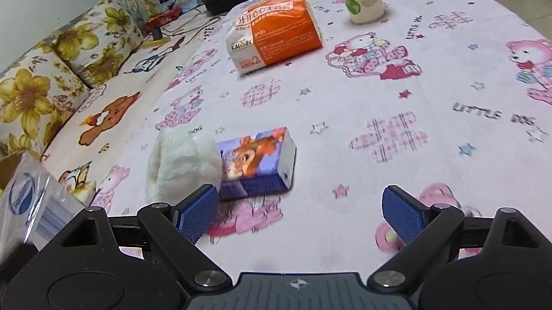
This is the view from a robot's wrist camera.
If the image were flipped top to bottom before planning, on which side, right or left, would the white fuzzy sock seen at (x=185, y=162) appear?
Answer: Left.
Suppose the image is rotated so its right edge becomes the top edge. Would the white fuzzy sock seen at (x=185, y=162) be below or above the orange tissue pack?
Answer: Below.
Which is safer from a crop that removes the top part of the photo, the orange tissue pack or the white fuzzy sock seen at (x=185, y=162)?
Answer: The white fuzzy sock.
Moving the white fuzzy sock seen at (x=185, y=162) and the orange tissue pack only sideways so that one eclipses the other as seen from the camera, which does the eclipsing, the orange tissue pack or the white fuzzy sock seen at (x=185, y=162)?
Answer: The white fuzzy sock.
